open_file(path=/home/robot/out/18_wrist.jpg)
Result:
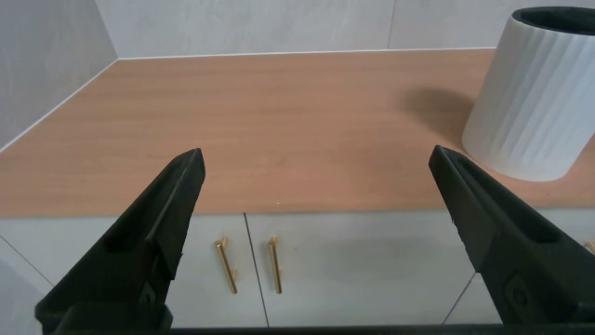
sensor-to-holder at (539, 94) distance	37 centimeters.
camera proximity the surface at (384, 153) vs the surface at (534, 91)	The surface at (534, 91).
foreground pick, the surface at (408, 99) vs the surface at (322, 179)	The surface at (322, 179).
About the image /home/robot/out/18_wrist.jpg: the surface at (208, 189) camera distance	44 centimeters.
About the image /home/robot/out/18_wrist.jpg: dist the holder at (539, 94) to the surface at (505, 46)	8 centimeters.
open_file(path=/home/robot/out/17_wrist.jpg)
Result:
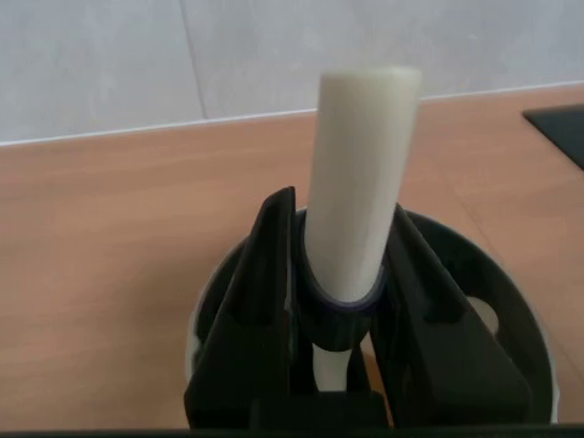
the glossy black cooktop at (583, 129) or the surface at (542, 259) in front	The surface at (542, 259).
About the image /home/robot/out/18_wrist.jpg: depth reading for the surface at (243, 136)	55 centimeters.
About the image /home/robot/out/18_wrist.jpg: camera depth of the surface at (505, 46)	39 centimeters.
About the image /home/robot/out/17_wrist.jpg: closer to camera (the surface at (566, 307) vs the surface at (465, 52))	The surface at (566, 307).
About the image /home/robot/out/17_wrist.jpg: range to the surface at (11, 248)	45 centimeters.
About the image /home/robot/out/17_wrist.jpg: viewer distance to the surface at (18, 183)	53 centimeters.
